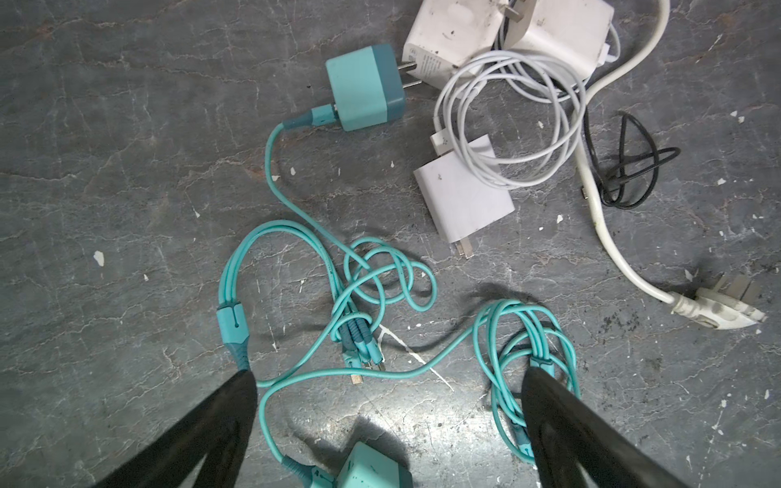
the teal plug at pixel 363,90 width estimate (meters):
0.045
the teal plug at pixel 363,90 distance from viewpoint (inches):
7.1
